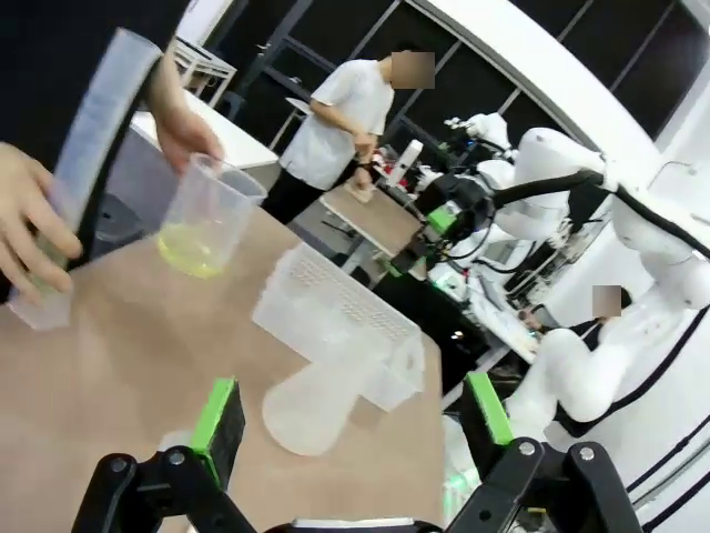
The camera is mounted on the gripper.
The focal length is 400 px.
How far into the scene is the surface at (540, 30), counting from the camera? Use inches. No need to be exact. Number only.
133
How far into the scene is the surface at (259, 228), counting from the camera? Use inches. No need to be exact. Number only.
33
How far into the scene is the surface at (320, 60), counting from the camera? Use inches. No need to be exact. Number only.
159
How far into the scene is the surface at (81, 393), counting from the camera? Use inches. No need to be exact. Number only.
12
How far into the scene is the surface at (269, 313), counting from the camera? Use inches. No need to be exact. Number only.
22
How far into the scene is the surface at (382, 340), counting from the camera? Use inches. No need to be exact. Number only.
17
